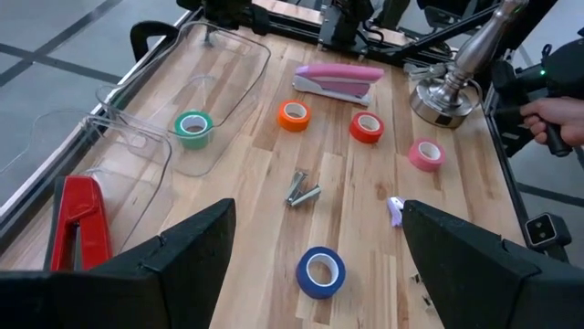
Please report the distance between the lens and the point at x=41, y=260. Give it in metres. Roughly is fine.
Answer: Seen from the camera, the point at x=41, y=260 lies at a depth of 0.35 metres.
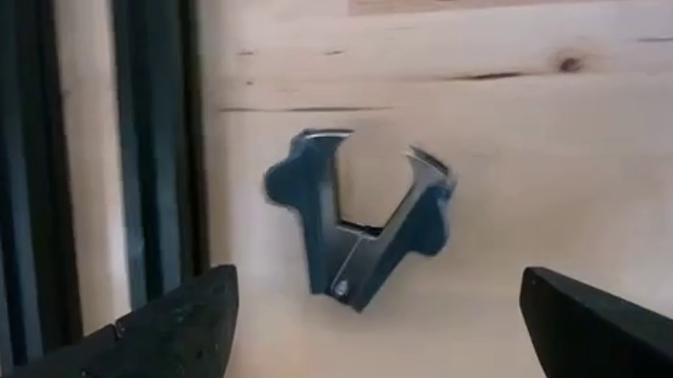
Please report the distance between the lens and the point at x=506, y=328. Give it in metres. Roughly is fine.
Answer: Seen from the camera, the point at x=506, y=328 lies at a depth of 0.14 metres.
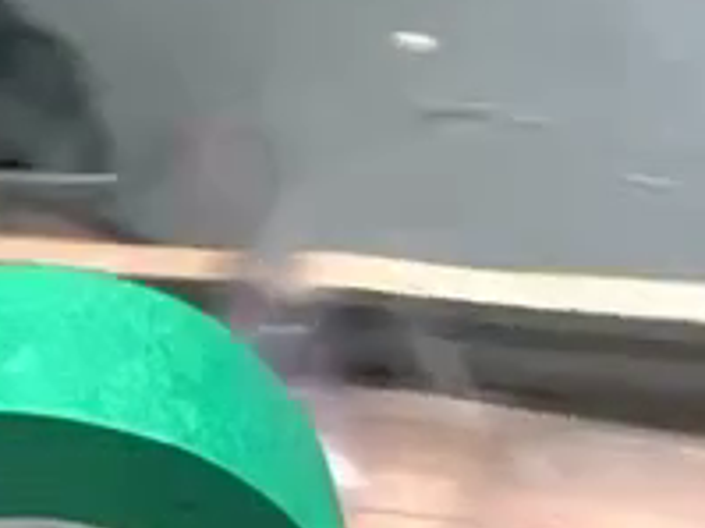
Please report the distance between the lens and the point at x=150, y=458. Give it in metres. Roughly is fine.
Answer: Seen from the camera, the point at x=150, y=458 lies at a depth of 0.08 metres.
